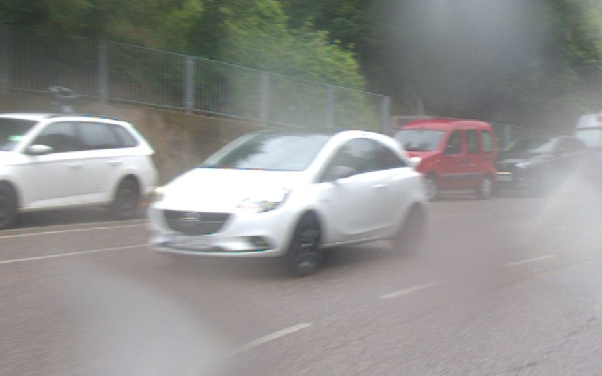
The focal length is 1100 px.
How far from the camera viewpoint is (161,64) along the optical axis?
2474cm

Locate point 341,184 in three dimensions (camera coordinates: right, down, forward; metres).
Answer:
(0.44, -0.04, 11.83)

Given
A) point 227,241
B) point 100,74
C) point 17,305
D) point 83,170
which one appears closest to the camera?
point 17,305

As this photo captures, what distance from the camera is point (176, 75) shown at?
24.4 m

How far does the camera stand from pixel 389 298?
9671 millimetres

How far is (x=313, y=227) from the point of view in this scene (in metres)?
11.4

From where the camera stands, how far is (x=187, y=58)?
2513 cm

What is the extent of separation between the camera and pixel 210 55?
25384 millimetres

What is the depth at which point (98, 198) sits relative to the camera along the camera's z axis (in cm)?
1599

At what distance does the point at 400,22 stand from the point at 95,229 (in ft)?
77.3

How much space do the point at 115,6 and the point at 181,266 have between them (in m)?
9.67

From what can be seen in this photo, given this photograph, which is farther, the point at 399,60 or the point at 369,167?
the point at 399,60

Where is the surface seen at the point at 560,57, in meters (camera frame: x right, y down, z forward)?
(10.11, -4.86, 42.08)

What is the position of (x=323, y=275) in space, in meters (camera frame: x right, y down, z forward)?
(0.23, 0.84, 11.02)

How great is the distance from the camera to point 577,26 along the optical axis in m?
37.3

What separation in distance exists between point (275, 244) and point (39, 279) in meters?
2.34

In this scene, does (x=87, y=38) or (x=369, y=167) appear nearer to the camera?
(x=369, y=167)

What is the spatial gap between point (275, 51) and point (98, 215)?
1353 centimetres

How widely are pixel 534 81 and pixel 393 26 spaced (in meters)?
5.61

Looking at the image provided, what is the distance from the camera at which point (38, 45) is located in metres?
22.6

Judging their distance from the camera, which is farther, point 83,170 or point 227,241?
point 83,170

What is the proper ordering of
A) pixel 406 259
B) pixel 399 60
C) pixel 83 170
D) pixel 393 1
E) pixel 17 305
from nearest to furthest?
pixel 17 305 → pixel 406 259 → pixel 83 170 → pixel 393 1 → pixel 399 60

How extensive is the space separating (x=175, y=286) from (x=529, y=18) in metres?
26.3
